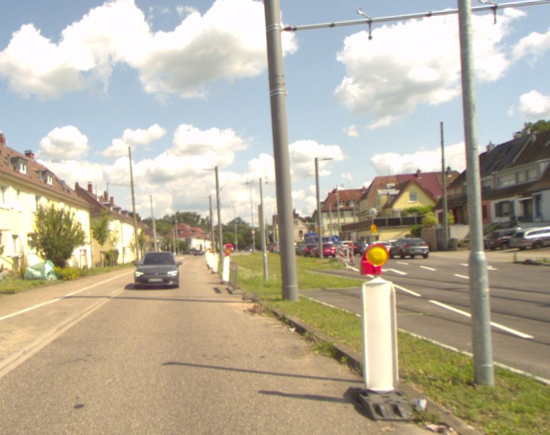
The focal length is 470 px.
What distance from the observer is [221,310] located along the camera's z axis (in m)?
11.8

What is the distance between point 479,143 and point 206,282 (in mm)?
17475

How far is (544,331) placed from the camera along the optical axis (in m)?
9.43

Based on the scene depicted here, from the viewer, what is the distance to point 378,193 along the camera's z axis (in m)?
82.6

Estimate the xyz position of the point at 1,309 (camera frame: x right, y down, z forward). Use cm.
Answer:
(-805, 267, 1212)

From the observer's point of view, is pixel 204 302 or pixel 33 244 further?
pixel 33 244

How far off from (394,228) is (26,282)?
55.4m

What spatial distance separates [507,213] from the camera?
51.5 meters

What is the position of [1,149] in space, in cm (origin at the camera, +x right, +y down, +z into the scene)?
(-1968, -503, 3022)

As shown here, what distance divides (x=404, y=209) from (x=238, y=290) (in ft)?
199

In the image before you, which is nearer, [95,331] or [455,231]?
[95,331]

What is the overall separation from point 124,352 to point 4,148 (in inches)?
1234

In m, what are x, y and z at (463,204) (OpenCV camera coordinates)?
(19.22, -1.19, 58.38)

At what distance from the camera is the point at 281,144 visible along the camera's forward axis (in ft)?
42.7

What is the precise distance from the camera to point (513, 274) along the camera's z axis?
20.7m

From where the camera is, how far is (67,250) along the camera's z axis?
83.0 feet

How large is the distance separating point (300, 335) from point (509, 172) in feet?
160

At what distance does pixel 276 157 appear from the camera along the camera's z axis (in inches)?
513

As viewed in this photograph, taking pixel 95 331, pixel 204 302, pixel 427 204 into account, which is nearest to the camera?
pixel 95 331

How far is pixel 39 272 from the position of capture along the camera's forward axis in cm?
2250

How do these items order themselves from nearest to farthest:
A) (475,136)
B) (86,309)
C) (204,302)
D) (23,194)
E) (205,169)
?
1. (475,136)
2. (86,309)
3. (204,302)
4. (23,194)
5. (205,169)

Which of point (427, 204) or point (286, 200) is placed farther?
point (427, 204)

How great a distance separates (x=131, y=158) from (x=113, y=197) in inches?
1183
